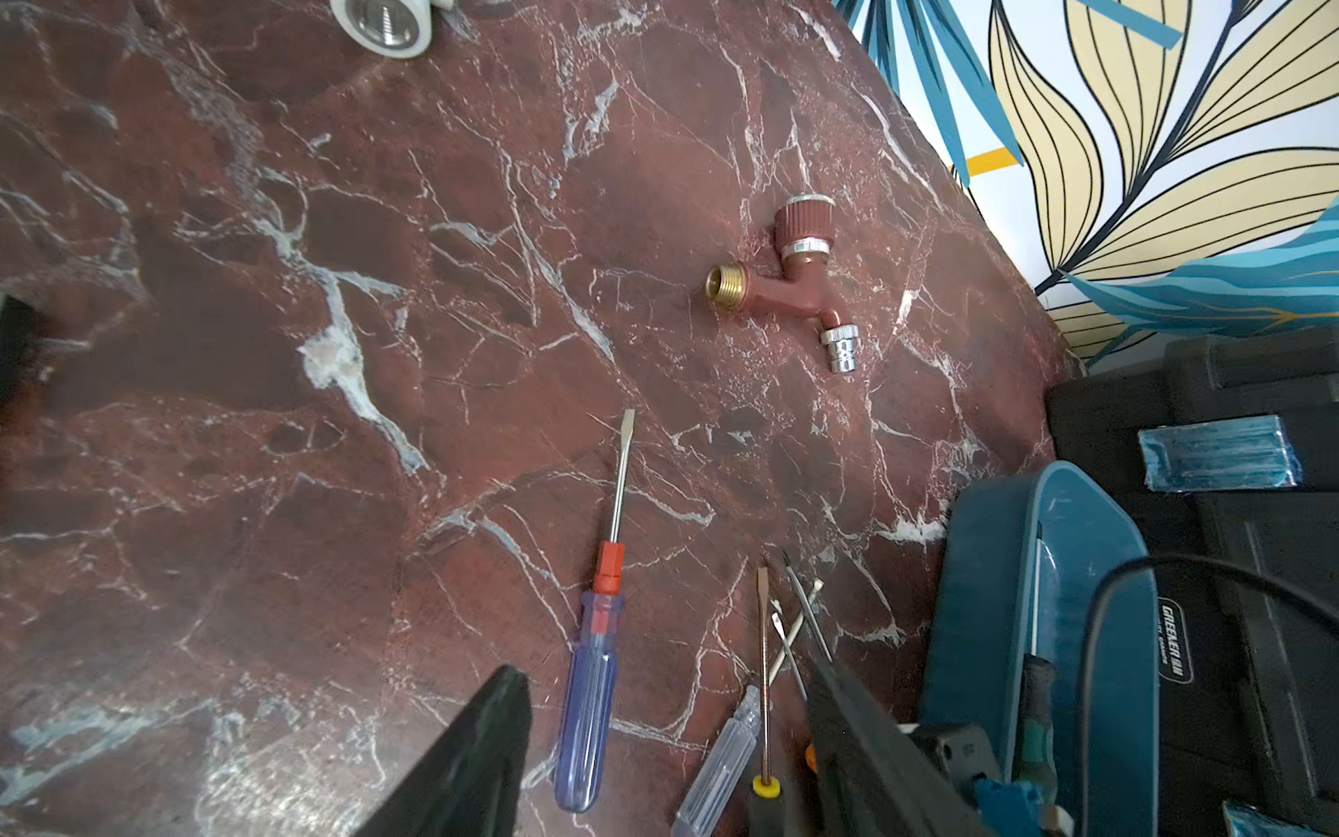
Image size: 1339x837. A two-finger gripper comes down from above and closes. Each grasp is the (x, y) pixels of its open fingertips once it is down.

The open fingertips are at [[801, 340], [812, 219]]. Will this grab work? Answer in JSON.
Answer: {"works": true}

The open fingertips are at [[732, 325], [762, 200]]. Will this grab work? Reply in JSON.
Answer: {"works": true}

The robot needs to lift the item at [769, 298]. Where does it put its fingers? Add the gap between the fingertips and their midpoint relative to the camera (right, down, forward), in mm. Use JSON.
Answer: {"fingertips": [[758, 330], [776, 204]], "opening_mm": 88, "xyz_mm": [64, -92, 302]}

